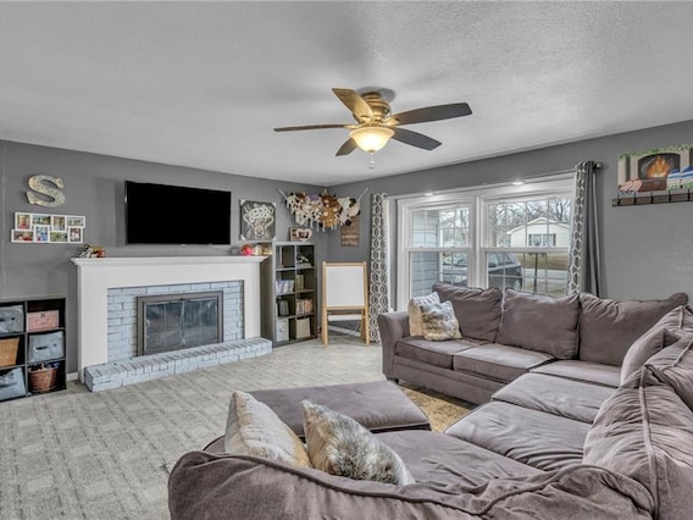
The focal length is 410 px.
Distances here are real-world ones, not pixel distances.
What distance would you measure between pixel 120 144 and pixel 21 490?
9.76 feet

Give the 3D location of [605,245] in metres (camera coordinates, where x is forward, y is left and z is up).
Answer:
(3.84, -2.38, 0.13)

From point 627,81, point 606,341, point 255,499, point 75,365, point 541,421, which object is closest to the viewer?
point 255,499

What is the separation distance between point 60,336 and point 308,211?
3.52 metres

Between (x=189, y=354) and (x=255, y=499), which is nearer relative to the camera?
(x=255, y=499)

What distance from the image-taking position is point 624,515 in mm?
797

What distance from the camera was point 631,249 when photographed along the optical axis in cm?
370

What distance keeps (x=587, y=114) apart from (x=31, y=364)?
5.20 m

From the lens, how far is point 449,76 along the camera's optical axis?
2.46 meters

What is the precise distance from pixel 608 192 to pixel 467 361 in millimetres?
2052

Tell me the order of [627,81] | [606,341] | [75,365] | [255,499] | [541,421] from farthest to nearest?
[75,365], [606,341], [627,81], [541,421], [255,499]

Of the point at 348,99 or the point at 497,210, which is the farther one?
the point at 497,210

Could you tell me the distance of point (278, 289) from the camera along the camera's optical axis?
19.1 feet

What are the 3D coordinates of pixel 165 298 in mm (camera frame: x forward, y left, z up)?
(4689, 2117, -449)

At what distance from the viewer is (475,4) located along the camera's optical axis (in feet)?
5.77

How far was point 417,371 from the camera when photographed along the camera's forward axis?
12.6 feet

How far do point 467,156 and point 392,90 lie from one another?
2270 millimetres

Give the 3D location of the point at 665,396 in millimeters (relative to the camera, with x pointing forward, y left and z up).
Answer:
(1322, -1005, -429)

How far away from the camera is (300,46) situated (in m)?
2.09

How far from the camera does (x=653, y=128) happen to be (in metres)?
3.53

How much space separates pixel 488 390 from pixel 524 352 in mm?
506

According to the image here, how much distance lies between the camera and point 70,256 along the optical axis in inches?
162
